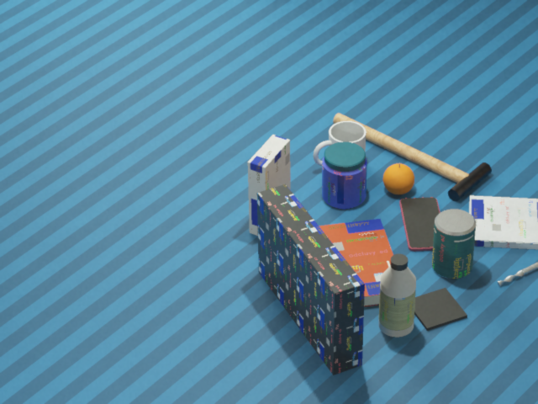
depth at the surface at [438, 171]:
3.3 m
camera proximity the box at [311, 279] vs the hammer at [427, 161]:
The box
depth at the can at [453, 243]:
3.0 m
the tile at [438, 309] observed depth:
3.0 m
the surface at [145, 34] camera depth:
3.7 m
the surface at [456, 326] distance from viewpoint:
2.9 m
